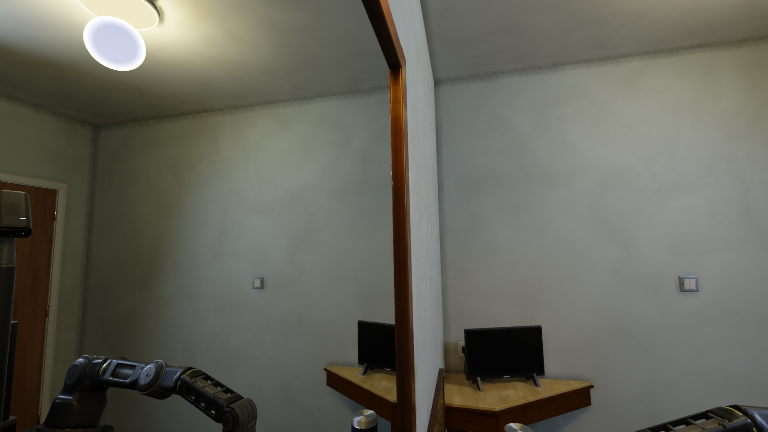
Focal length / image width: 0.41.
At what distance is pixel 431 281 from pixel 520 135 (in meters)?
1.217

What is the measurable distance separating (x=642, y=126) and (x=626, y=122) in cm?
8.7

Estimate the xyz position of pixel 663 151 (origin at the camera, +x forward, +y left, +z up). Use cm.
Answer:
(193.5, -162.2, 37.4)

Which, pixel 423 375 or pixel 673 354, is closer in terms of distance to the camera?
pixel 423 375

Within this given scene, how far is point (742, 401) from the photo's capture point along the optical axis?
5.717 ft

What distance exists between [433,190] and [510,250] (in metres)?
0.667

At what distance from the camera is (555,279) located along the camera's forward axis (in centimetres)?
199.9

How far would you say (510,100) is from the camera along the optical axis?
216.0 cm

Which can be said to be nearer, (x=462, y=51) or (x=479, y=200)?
(x=462, y=51)

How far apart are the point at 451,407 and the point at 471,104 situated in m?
1.802

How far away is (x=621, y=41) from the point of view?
187.0 centimetres

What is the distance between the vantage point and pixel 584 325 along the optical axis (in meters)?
1.941

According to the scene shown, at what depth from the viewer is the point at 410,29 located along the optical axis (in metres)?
1.141

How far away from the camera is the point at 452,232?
216.3 cm

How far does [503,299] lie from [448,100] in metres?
1.344

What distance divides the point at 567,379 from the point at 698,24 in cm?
204.0

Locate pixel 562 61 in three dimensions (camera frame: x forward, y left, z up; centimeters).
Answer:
(206.0, -110.3, 95.5)

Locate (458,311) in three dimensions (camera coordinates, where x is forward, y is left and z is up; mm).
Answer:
(2107, -471, -604)

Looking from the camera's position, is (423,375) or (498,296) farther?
(498,296)

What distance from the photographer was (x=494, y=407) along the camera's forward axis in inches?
63.76

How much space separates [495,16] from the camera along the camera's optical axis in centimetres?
164.8
